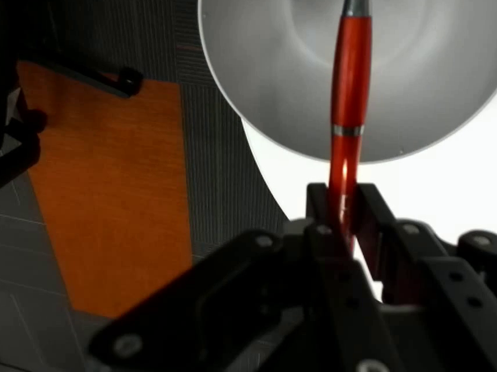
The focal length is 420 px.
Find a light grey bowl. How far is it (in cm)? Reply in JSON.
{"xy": [445, 89], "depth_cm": 27.1}
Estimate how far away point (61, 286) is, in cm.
182.2
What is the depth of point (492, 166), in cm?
33.1
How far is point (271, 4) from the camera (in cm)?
28.1
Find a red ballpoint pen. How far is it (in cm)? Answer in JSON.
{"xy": [350, 72], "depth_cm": 15.1}
